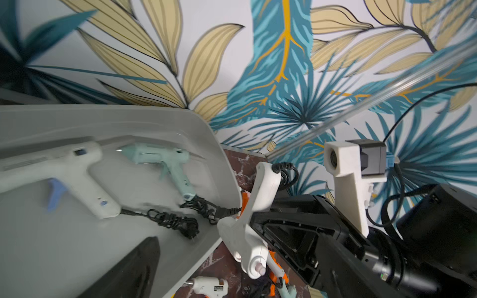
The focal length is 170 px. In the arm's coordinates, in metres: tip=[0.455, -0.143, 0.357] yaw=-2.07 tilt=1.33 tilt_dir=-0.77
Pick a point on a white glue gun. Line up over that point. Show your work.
White glue gun: at (209, 287)
Going straight down, the gripper lands at: (84, 285)
Offset right in the picture ≈ 0.235 m
Offset up in the picture ≈ 0.010 m
Picture right, in the arm's axes = (cos(yaw), sin(yaw)) = (cos(-2.07), sin(-2.07)) = (-0.479, -0.878)
Picture up, in the arm's axes = (-sin(yaw), cos(yaw)) = (0.878, -0.479)
Move = offset right * picture right + offset up * picture up = 0.235 * (-0.479, -0.878) + 0.010 * (0.878, -0.479) = (-0.104, -0.211) m
New position = tip + move = (0.455, -0.143) + (-0.104, -0.211) = (0.351, -0.354) m
Length of the move = sqrt((-0.104)^2 + (-0.211)^2) = 0.235 m
Already lined up (within 0.02 m)? 0.235 >= 0.02, so no
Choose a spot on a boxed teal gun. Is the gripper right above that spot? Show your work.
Boxed teal gun: at (139, 152)
Going straight down, the gripper lands at: (84, 285)
Offset right in the picture ≈ -0.019 m (as if seen from straight overhead; perspective puts the point's pixel right of the landing spot)
Offset up in the picture ≈ 0.217 m
Picture right, in the arm's axes = (cos(yaw), sin(yaw)) = (cos(-2.07), sin(-2.07)) = (-0.479, -0.878)
Picture up, in the arm's axes = (-sin(yaw), cos(yaw)) = (0.878, -0.479)
Move = offset right * picture right + offset up * picture up = -0.019 * (-0.479, -0.878) + 0.217 * (0.878, -0.479) = (0.200, -0.087) m
New position = tip + move = (0.455, -0.143) + (0.200, -0.087) = (0.655, -0.230) m
Length of the move = sqrt(0.200^2 + (-0.087)^2) = 0.218 m
Lined up (within 0.02 m)? 0.218 >= 0.02, so no
